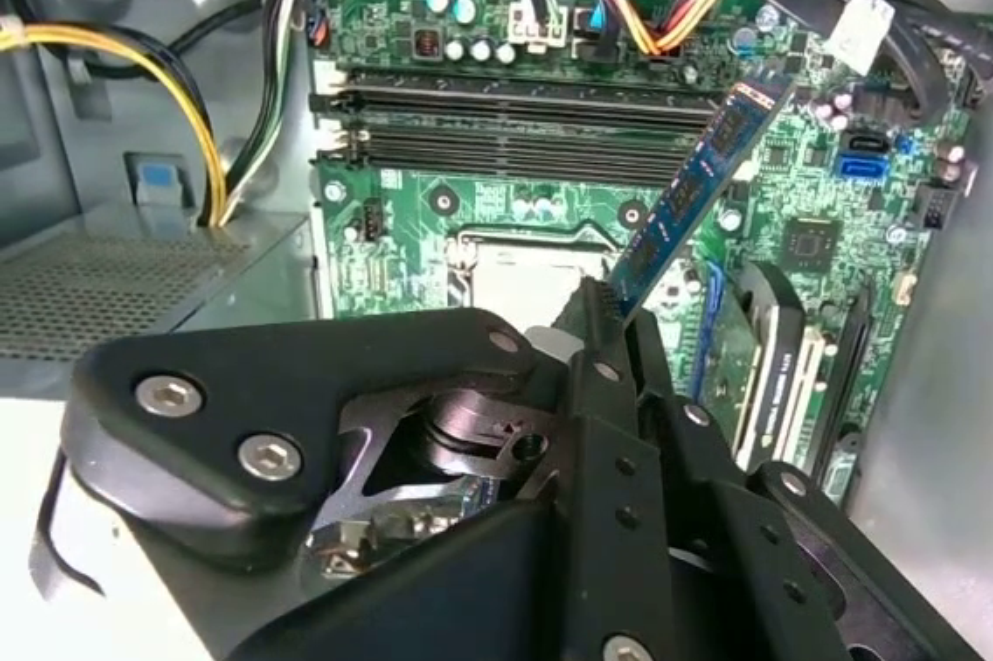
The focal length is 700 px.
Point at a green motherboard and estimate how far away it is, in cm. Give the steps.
Location: (495, 166)
Edge pixels: (314, 88), (918, 272)
Size in pixels = √((918 - 314)² + (272 - 88)²) = 631 px
True size ≈ 24.3 cm
Depth = focal length × true size / size in pixels = 700 × 24.3 / 631 = 27.0 cm
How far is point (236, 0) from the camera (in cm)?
25.2
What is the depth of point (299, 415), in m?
0.08
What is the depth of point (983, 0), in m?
0.24
